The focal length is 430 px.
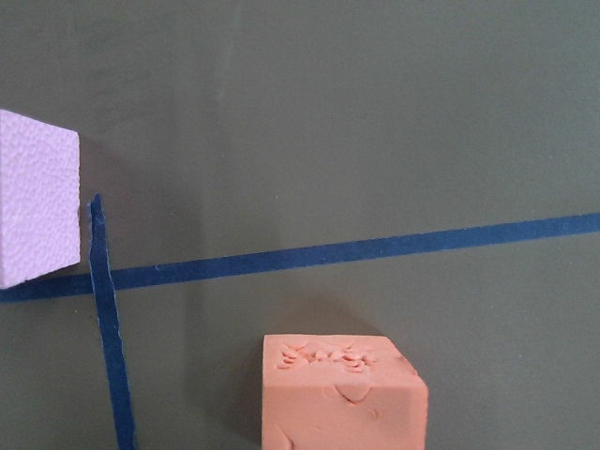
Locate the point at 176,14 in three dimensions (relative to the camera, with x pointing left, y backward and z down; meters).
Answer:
(0.057, -0.200, -0.098)

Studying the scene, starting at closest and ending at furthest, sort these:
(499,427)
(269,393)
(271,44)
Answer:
(269,393)
(271,44)
(499,427)

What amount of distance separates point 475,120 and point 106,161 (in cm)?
17.8

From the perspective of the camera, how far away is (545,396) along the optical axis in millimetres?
227

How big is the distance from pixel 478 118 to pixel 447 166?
2.8 cm

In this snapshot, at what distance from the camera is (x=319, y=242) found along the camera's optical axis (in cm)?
21.3

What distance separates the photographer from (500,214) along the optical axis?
218 mm

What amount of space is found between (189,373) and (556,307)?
0.619 ft

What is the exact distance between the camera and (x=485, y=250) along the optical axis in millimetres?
219

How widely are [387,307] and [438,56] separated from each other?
0.125m

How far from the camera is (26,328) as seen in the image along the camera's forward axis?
20.5cm

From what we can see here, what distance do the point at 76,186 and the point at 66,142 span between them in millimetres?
21

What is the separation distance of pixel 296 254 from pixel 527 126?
0.131 metres

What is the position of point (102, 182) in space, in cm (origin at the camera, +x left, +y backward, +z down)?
(9.2, -20.3, -2.1)

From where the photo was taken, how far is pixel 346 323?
21.7cm

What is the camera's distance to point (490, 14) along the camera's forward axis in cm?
21.0

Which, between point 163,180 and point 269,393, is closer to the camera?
point 269,393

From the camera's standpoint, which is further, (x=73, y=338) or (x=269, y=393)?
(x=73, y=338)

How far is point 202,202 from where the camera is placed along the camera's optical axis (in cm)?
20.7

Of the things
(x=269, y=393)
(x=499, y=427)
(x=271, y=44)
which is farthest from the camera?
(x=499, y=427)

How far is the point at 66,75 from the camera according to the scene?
0.650 feet

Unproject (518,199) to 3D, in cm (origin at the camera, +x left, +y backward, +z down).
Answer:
(-11.0, -21.8, -1.4)
